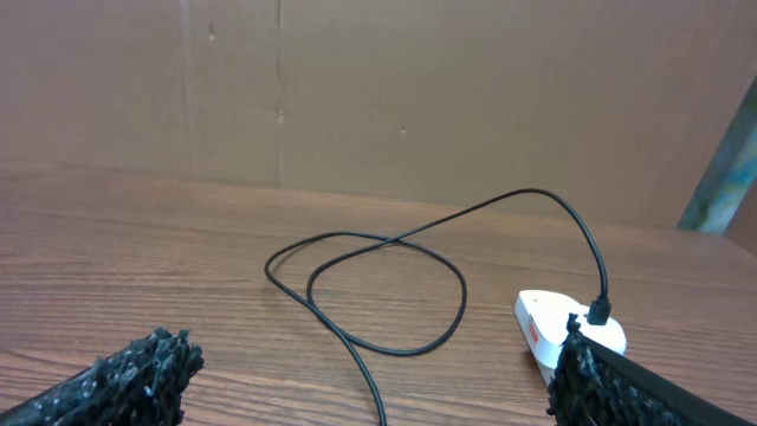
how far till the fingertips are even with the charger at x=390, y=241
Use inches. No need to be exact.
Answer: 15 inches
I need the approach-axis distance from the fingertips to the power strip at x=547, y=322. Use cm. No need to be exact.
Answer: 17 centimeters
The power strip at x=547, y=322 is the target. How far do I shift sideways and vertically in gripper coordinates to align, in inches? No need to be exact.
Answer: 5 inches right and 5 inches down
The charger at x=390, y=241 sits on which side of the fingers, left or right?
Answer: right
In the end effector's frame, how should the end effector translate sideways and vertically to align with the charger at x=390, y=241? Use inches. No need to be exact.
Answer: 1 inch right and 7 inches down
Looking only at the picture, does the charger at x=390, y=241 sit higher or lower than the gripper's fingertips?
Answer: higher
